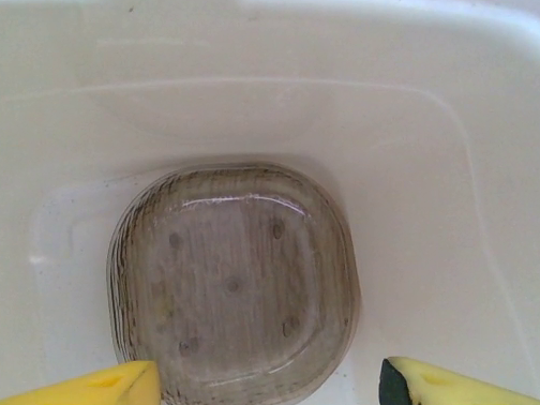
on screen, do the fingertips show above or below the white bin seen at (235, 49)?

Below

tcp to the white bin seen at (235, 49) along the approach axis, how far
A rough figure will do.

Approx. 0.06 m

